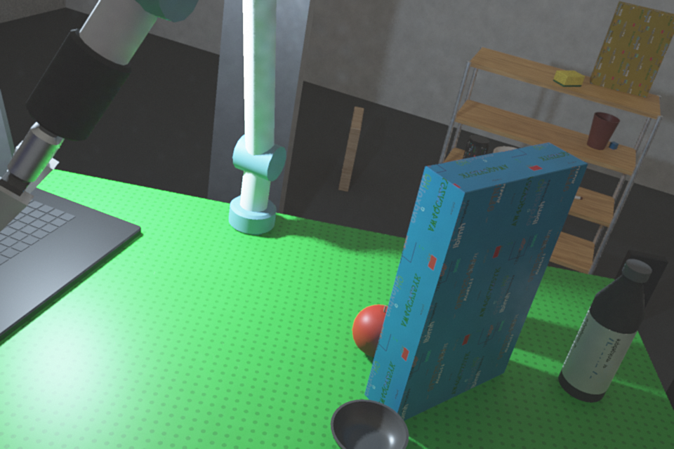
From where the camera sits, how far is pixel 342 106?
4.172 metres

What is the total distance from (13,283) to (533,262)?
641 millimetres

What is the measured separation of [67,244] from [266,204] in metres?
0.298

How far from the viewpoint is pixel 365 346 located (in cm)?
85.8

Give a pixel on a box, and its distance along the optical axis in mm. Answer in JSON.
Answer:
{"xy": [470, 272], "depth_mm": 714}

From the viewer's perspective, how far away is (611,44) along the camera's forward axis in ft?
7.693

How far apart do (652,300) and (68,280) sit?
262.4 centimetres

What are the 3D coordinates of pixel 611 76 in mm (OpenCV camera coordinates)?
(955, -516, 2391)

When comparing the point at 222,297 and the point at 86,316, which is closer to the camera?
the point at 86,316

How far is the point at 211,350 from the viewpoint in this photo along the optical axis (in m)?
0.846

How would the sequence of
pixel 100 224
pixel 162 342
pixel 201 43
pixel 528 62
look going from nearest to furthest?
1. pixel 162 342
2. pixel 100 224
3. pixel 528 62
4. pixel 201 43

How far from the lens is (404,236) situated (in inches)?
117.70

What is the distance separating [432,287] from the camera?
693mm

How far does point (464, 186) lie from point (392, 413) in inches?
11.36

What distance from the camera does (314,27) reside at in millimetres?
4252

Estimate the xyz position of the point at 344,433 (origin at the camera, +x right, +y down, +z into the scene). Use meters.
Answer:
(0.008, 0.232, 0.762)

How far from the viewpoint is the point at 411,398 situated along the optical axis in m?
0.781

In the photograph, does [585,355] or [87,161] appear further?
[87,161]
